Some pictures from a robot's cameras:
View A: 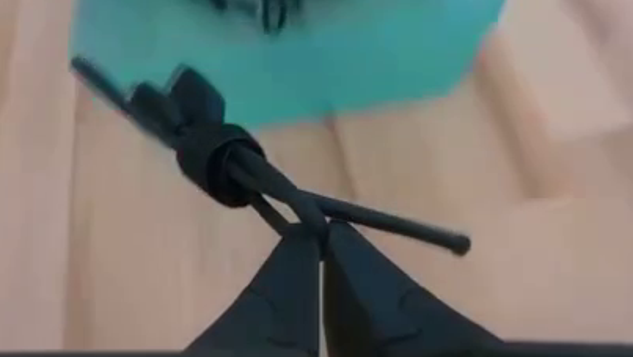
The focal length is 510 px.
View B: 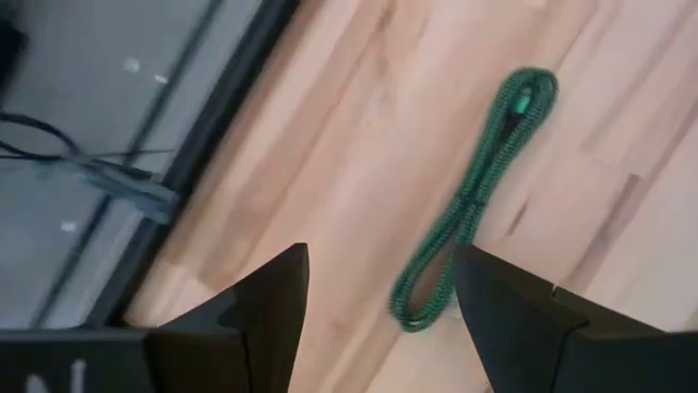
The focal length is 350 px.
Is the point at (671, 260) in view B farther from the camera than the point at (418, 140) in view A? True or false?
False
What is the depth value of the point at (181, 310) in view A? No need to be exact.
Roughly 215 mm
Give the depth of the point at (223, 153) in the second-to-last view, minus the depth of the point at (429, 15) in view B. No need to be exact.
-107 mm
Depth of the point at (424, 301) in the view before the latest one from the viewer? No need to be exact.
Roughly 73 mm
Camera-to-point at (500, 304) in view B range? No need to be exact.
Roughly 79 mm
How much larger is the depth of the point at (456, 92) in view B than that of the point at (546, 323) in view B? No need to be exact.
Roughly 154 mm
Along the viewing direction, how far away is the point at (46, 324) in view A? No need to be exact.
Roughly 216 mm
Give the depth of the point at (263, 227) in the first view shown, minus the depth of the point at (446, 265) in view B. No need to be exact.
31 mm
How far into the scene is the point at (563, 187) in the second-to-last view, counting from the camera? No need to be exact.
Roughly 230 mm
